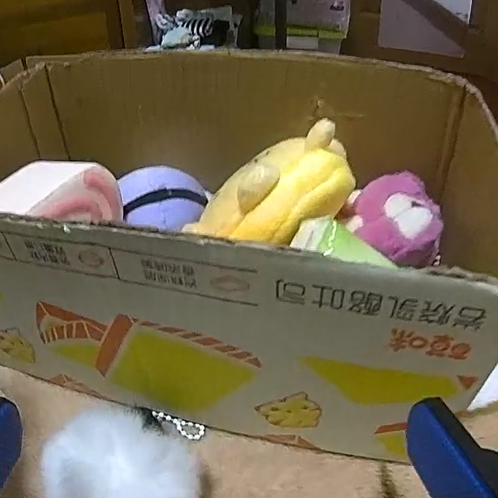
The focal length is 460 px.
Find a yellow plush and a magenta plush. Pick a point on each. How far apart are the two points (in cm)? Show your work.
Yellow plush: pixel (297, 179), depth ≈ 17.7 cm
Magenta plush: pixel (392, 214), depth ≈ 19.5 cm
Offset in the image plane ≈ 4.9 cm
Depth offset = 19.5 − 17.7 = 1.8 cm
Distance = √(offset in the image plane² + depth offset²) = √(4.9² + 1.8²) = 5.2 cm
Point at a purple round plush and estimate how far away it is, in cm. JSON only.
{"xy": [161, 196], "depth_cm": 23.3}
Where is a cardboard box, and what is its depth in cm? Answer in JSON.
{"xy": [260, 341], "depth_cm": 13.6}
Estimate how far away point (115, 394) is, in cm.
19.7
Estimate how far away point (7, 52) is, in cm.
129.0
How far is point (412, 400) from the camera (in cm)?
13.7
